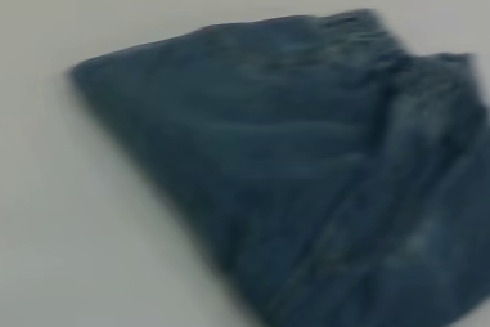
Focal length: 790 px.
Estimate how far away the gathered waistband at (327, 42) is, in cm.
60.9
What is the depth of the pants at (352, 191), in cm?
58.3
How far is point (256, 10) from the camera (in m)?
0.64
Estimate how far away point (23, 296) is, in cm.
49.4
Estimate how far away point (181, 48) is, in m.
0.59
